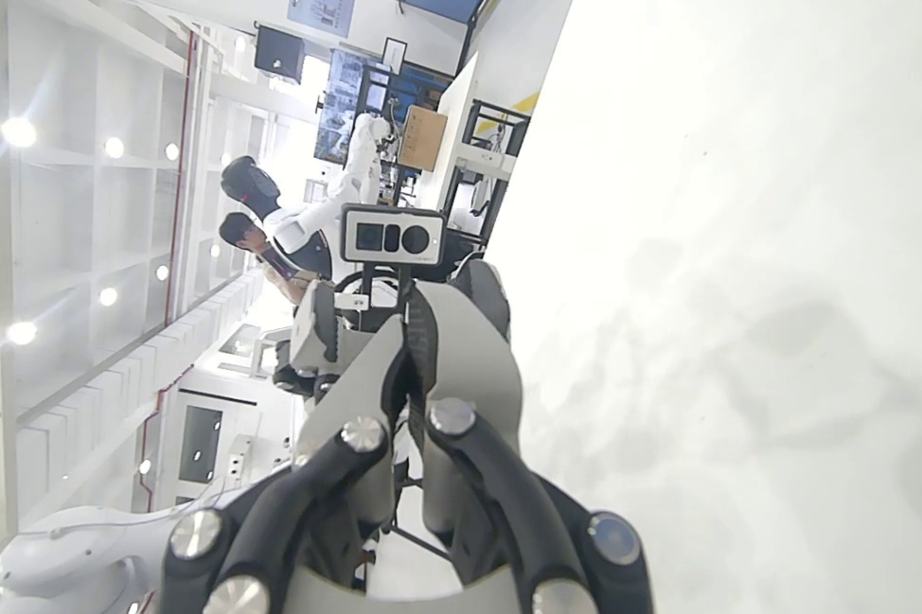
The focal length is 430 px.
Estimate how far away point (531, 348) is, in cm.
43.0
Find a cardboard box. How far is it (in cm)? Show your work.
Position in the image: (424, 127)
Edge pixels: (414, 168), (428, 111)
Apparent span = sqrt((428 - 414)^2 + (168 - 111)^2) = 59 px
Physical span: about 22.6 cm
Depth = focal length * physical span / apparent span = 430 * 22.6 / 59 = 164.7 cm
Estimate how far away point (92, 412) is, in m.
4.16
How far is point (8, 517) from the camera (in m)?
3.44
